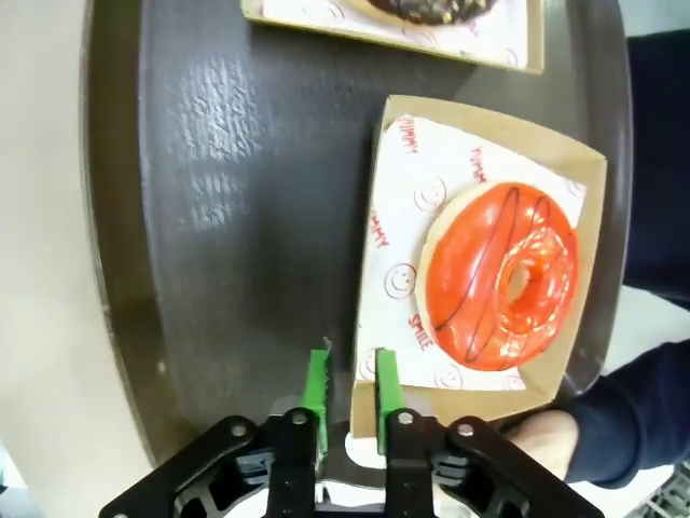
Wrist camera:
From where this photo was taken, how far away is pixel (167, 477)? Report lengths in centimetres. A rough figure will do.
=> 8 centimeters
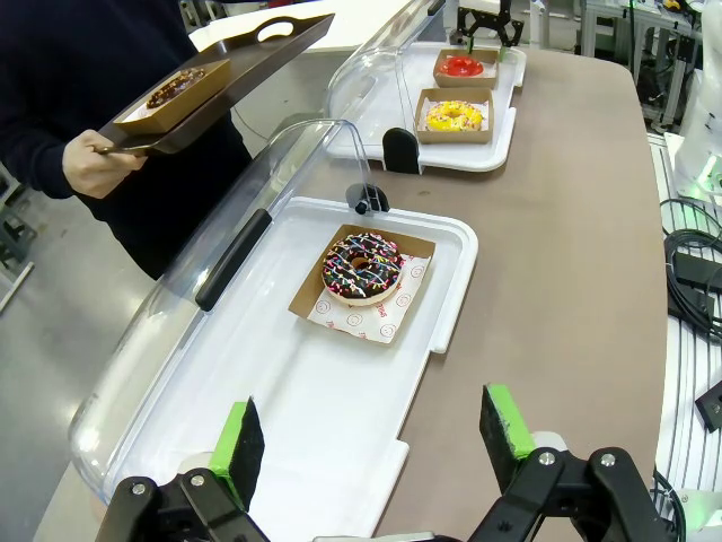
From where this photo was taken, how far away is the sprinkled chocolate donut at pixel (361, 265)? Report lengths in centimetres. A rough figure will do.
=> 47 centimeters
